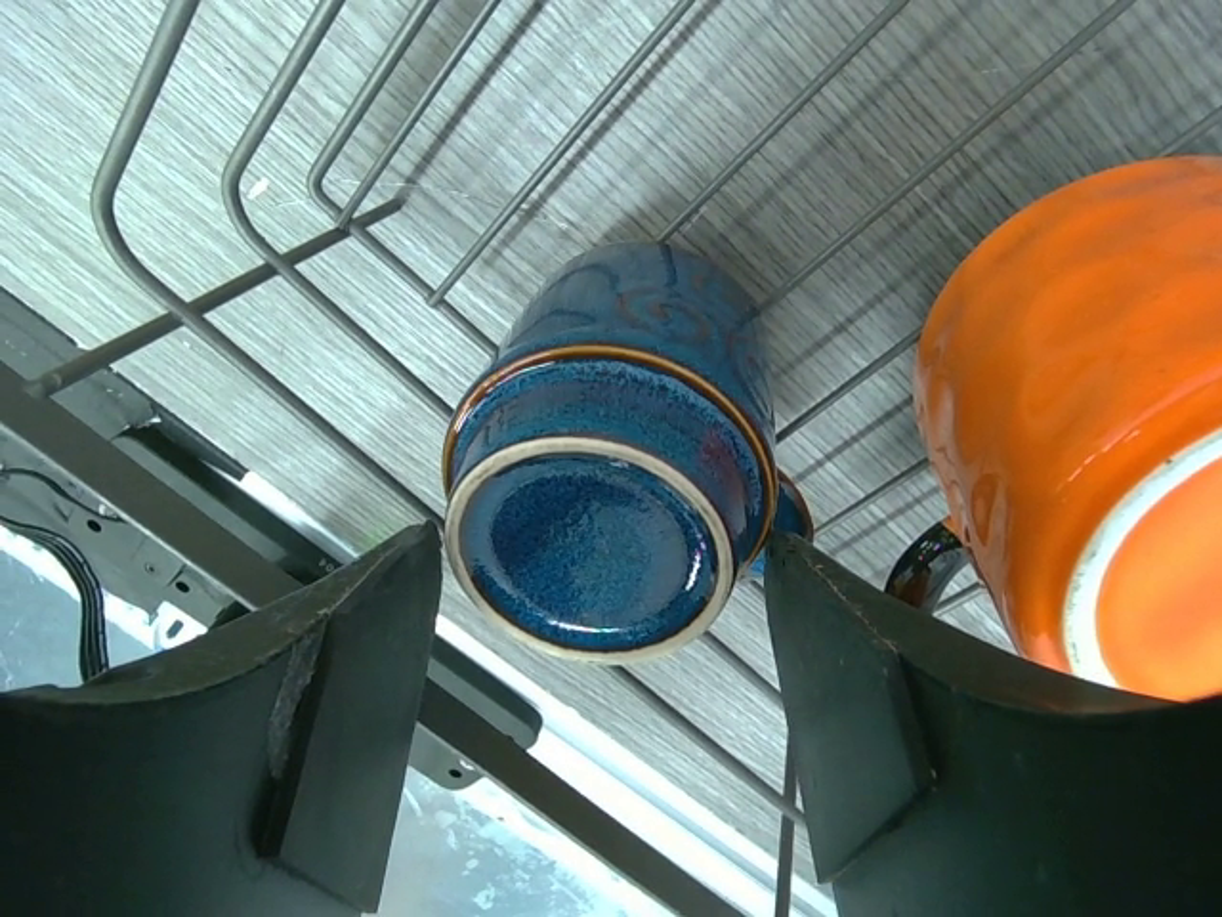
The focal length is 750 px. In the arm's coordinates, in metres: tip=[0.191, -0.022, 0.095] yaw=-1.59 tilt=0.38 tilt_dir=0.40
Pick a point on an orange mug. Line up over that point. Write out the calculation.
Orange mug: pixel (1066, 386)
Where the gripper would land: (600, 548)
Error right in the image ≈ 0.074 m
Error up in the image ≈ 0.043 m
Image right, in the arm's axes = (cos(yaw), sin(yaw)) = (cos(-1.59), sin(-1.59)) = (-0.019, -1.000)
Image up, in the arm's axes = (-sin(yaw), cos(yaw)) = (1.000, -0.019)
Move = error right × image right + error up × image up = 0.074 × (-0.019, -1.000) + 0.043 × (1.000, -0.019) = (0.042, -0.075) m
Goal = tip + move = (0.191, -0.022) + (0.042, -0.075) = (0.233, -0.097) m
Length of the move = √(0.042² + (-0.075)²) = 0.086 m
Lined up to begin with (within 0.02 m)? 0.086 ≥ 0.02, so no
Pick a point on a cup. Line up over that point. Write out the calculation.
Cup: pixel (608, 467)
Where the gripper would land: (600, 548)
Error right in the image ≈ 0.004 m
Error up in the image ≈ 0.028 m
Image right, in the arm's axes = (cos(yaw), sin(yaw)) = (cos(-1.59), sin(-1.59)) = (-0.019, -1.000)
Image up, in the arm's axes = (-sin(yaw), cos(yaw)) = (1.000, -0.019)
Move = error right × image right + error up × image up = 0.004 × (-0.019, -1.000) + 0.028 × (1.000, -0.019) = (0.028, -0.005) m
Goal = tip + move = (0.191, -0.022) + (0.028, -0.005) = (0.219, -0.027) m
Length of the move = √(0.028² + (-0.005)²) = 0.028 m
Lined up to begin with (within 0.02 m)? 0.028 ≥ 0.02, so no
